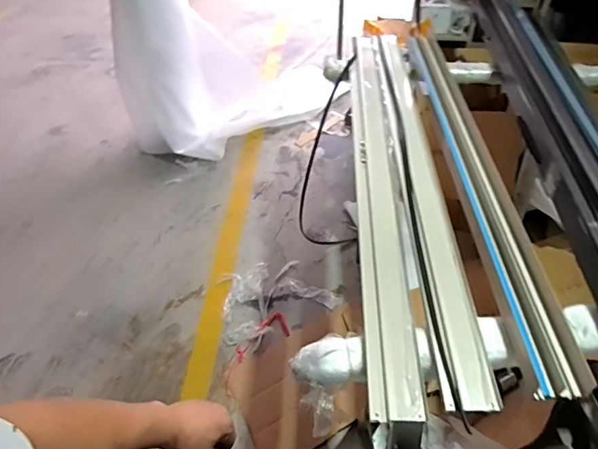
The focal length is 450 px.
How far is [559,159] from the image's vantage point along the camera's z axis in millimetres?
1031

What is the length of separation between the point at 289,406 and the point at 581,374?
1046 millimetres

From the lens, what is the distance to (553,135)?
109.0 centimetres

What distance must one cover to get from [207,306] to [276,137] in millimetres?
1243

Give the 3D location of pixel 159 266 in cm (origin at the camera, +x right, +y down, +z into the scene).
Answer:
(-63.8, 19.1, 214.0)

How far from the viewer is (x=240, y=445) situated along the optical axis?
1.532 meters

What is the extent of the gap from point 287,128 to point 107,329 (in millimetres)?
1537

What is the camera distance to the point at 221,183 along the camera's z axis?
7.924 ft

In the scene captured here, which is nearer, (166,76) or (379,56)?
(379,56)

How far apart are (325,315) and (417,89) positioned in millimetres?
926

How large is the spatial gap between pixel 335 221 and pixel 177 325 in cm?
86.5

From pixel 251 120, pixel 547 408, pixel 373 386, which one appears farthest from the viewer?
pixel 251 120

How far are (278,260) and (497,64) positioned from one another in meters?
1.186

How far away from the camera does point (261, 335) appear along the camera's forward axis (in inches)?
71.19

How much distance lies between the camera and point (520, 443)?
1209 mm

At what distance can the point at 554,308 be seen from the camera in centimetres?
83.8

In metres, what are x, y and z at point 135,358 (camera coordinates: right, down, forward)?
(-0.621, 0.509, 1.782)

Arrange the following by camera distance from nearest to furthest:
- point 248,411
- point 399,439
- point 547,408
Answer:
point 399,439 → point 547,408 → point 248,411

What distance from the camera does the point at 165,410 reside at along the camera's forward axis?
57.8cm

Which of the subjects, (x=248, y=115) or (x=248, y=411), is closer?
(x=248, y=411)

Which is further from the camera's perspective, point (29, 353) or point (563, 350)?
point (29, 353)

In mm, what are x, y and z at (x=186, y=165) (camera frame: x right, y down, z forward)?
(-633, -334, 2608)

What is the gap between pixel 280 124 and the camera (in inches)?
112.39
